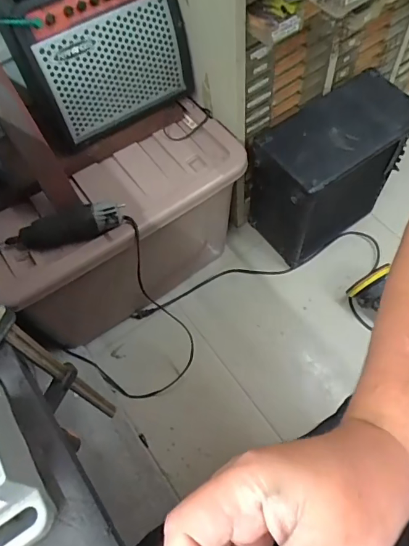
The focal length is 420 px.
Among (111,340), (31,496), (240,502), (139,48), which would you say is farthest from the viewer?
(111,340)

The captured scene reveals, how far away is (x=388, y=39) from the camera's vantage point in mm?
1009

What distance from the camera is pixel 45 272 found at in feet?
2.64

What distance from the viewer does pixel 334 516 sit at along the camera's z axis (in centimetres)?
20.4

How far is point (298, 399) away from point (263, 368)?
0.369ft

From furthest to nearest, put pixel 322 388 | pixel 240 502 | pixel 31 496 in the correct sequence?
pixel 322 388, pixel 31 496, pixel 240 502

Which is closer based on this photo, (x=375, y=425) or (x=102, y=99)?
(x=375, y=425)

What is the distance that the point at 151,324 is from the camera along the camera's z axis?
1114 millimetres

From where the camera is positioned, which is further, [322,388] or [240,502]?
[322,388]

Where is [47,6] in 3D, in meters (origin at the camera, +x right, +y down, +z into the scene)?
(-0.272, -0.460, 0.747)

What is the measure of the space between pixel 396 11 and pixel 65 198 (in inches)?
31.71

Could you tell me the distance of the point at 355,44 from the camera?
0.95 m

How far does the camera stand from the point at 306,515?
20.6 centimetres

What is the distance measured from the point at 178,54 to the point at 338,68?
14.34 inches

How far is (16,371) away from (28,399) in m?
0.03

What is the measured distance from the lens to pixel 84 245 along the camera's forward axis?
0.82m

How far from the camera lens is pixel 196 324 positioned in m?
1.11

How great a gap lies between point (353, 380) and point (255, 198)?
500 mm

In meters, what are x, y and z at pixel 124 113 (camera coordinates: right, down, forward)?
(-0.168, -0.335, 0.905)

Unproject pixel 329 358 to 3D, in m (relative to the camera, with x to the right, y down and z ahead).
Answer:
(0.305, 0.212, 1.036)

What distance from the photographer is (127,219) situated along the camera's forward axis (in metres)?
0.82

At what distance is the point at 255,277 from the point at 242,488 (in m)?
0.96

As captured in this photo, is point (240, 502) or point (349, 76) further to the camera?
point (349, 76)
